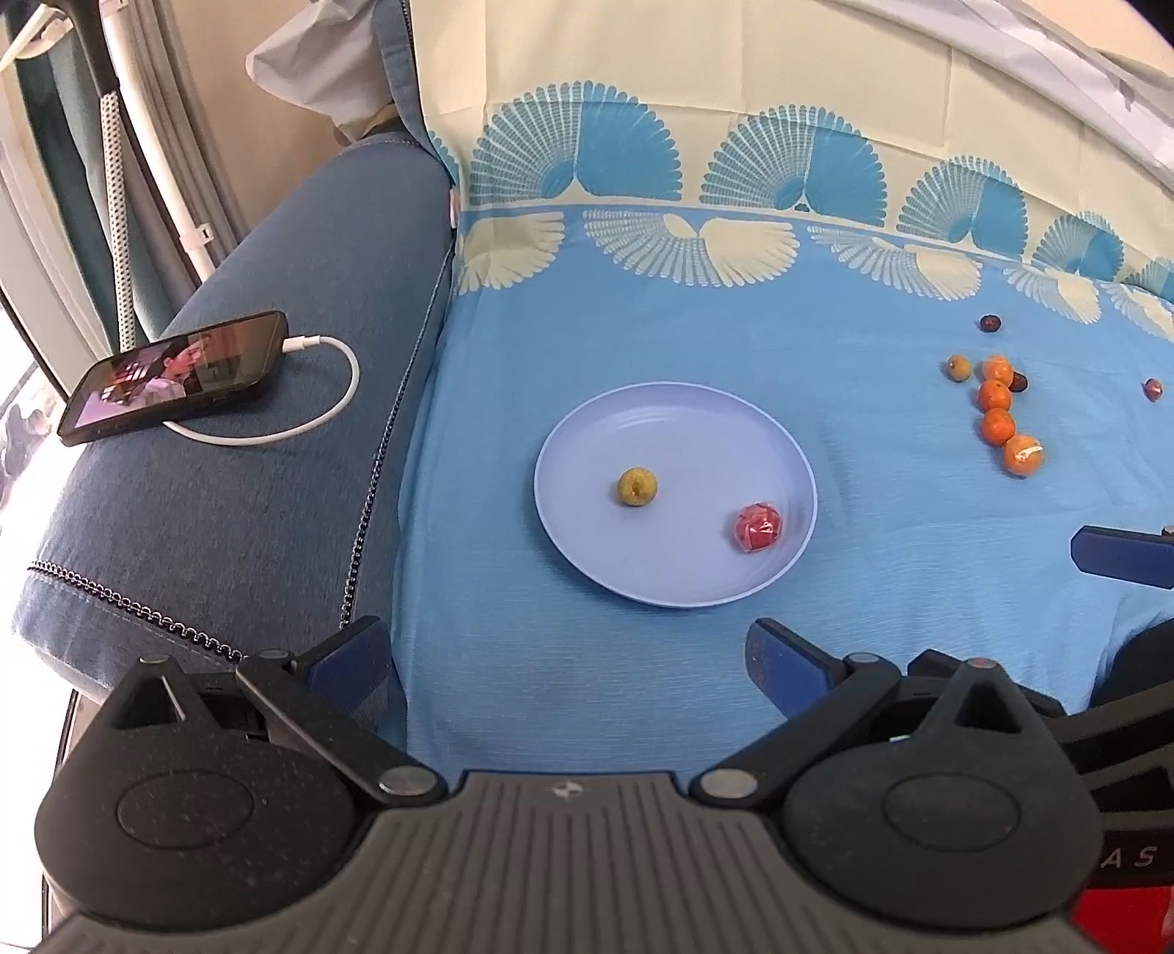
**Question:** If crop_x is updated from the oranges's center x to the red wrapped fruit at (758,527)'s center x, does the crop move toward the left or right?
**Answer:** Left

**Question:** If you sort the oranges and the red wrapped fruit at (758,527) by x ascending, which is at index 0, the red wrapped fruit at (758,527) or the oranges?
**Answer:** The red wrapped fruit

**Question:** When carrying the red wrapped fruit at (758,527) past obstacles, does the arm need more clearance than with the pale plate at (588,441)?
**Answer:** No

